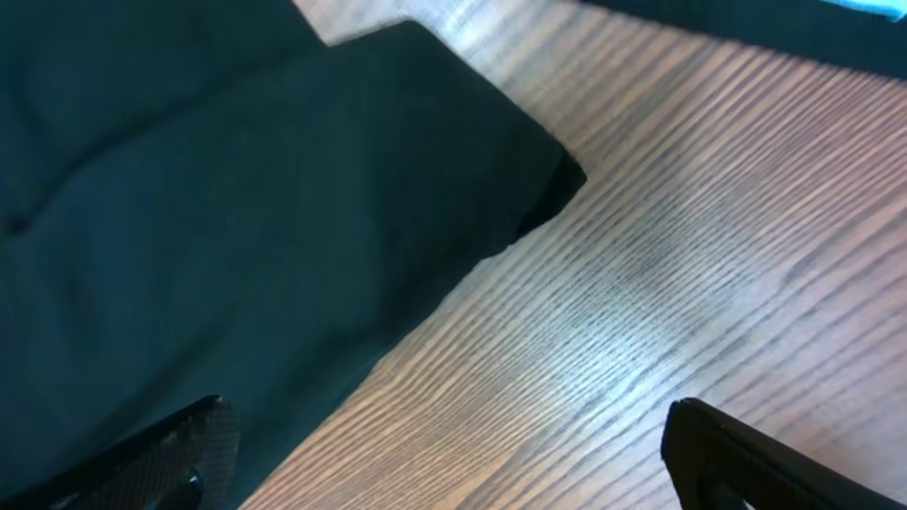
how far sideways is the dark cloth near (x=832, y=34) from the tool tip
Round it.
Right: 13 cm.
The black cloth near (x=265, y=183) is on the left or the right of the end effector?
Left.
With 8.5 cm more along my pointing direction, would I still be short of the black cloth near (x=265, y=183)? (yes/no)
Yes.
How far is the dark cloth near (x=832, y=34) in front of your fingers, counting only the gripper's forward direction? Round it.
10 cm.
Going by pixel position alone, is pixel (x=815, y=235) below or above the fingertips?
Above.
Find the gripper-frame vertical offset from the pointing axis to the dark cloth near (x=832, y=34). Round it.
Up: 7 cm.
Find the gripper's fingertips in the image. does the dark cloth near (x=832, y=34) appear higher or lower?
Higher.
